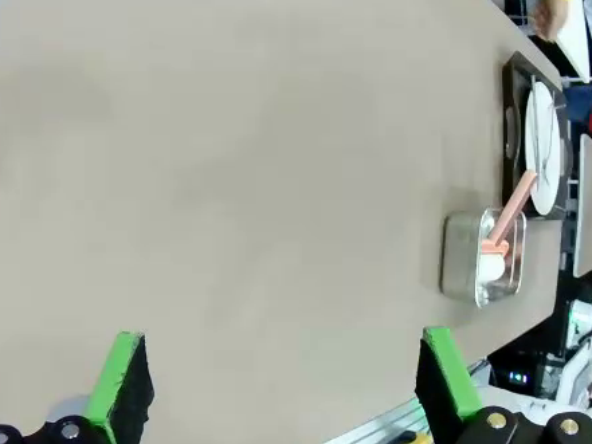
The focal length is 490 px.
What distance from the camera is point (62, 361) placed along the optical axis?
27.1 cm

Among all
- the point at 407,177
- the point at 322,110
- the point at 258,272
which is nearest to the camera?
the point at 258,272

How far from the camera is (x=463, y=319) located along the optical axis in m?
0.676

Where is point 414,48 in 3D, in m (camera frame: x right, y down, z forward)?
(0.140, -0.201, 0.535)

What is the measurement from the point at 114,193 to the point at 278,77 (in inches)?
6.72

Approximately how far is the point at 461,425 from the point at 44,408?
0.860 feet

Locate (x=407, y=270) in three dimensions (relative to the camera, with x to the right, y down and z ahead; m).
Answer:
(0.128, 0.056, 0.547)

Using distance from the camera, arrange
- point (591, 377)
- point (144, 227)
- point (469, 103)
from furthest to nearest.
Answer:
1. point (591, 377)
2. point (469, 103)
3. point (144, 227)

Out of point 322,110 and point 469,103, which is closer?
point 322,110

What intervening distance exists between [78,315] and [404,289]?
1.224ft

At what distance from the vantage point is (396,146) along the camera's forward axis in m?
0.515

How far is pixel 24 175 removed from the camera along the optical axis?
24.9cm

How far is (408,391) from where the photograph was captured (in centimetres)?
57.3

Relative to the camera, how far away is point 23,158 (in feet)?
0.813

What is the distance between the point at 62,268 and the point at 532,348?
6.696 ft

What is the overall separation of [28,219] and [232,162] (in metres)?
0.157

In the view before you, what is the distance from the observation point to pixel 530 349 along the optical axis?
1881 mm

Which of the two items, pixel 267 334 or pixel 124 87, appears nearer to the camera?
pixel 124 87

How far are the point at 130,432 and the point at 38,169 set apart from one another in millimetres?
197

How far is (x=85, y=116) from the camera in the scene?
0.897 ft

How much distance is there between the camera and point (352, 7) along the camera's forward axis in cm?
45.1

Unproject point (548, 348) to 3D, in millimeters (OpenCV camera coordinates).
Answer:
(1062, 533, 1818)
